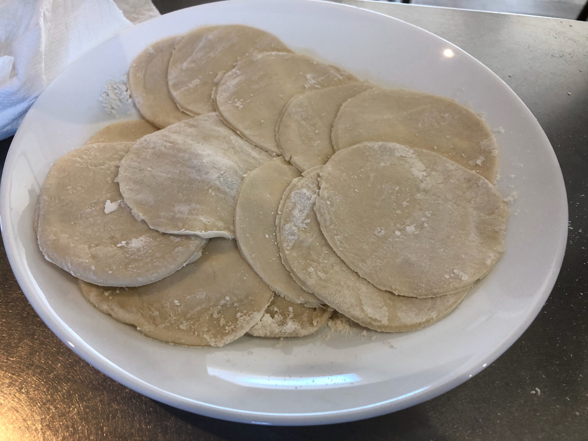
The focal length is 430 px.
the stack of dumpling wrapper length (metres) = 0.245
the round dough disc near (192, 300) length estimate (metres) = 0.084
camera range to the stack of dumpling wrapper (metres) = 0.231
